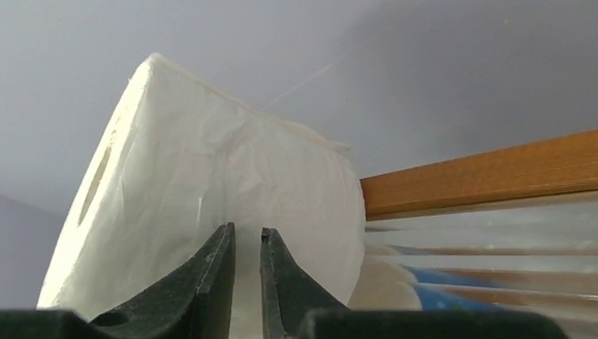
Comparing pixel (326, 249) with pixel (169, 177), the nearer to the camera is pixel (169, 177).
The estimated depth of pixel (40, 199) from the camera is 70.2 centimeters.
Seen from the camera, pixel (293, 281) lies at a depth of 9.4 centimeters.
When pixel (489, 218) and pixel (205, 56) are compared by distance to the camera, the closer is pixel (489, 218).
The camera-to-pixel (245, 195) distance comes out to 14.8 centimeters.
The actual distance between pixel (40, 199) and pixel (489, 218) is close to 73.4 centimeters.
